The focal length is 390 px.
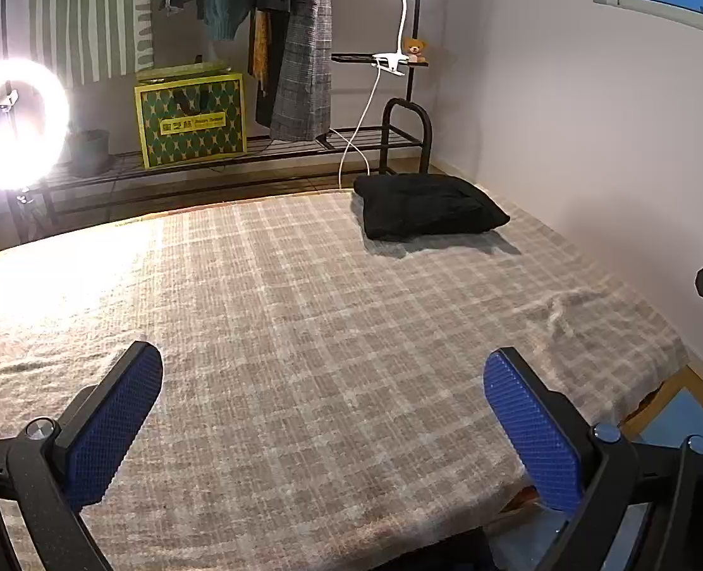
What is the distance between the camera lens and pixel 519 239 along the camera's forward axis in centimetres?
66.3

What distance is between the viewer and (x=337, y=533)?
26.4cm

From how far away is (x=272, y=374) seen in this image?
0.391 m

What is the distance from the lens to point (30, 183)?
548 millimetres

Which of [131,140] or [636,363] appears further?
[131,140]

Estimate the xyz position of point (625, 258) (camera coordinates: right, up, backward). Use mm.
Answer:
(852, 55, -999)

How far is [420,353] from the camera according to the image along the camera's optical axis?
0.431m

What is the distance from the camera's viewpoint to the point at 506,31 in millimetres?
1108

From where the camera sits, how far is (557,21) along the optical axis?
0.915 m

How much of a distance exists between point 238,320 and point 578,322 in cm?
45.4

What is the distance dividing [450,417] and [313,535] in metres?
0.174

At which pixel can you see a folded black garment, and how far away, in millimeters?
[429,214], 611 millimeters

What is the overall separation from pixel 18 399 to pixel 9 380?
0.127 feet

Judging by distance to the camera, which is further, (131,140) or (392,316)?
(131,140)

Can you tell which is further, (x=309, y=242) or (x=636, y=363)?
(x=309, y=242)

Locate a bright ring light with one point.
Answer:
(12, 126)

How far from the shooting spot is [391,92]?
1.435m

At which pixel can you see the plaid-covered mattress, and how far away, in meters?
(255, 319), 0.457 meters

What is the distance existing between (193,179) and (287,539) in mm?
1341

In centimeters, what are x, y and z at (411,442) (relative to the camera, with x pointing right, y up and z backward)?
(5.6, -14.4, -33.8)
